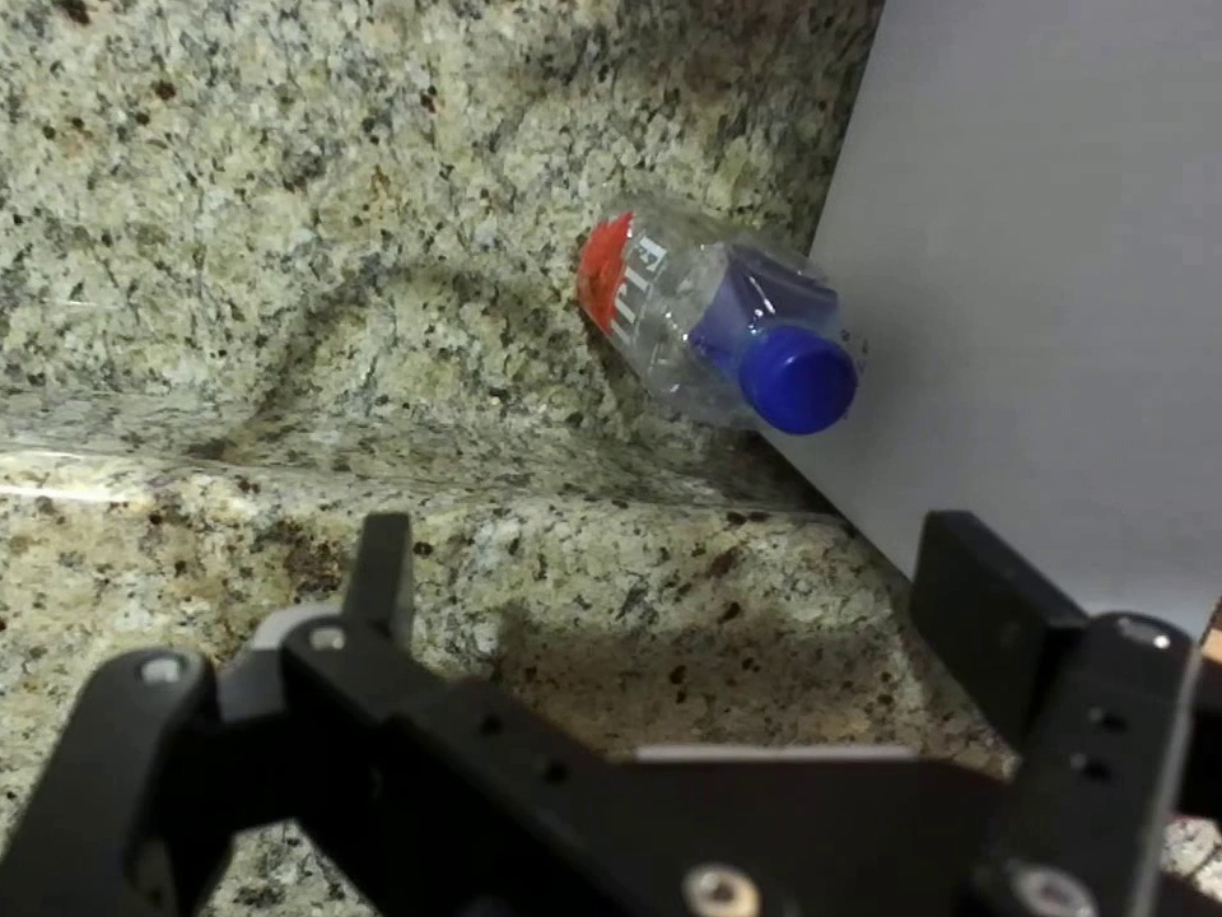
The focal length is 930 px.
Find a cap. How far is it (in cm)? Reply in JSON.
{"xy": [798, 373], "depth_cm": 27.3}
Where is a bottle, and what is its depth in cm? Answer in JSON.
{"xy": [713, 307], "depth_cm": 30.1}
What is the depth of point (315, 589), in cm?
34.5
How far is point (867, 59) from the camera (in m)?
0.413
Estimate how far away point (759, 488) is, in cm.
43.7
